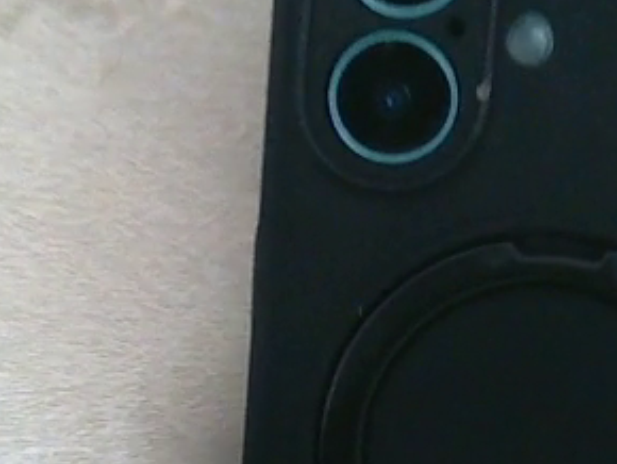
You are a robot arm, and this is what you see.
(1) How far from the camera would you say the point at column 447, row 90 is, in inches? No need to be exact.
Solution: Roughly 4 in
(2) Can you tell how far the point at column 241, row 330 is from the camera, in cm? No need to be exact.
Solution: Roughly 12 cm
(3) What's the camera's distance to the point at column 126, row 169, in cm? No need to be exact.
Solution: Roughly 12 cm
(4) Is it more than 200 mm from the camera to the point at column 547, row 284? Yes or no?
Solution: No
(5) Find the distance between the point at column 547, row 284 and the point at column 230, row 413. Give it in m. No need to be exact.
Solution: Roughly 0.05 m
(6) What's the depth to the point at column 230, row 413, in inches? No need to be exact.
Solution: Roughly 5 in
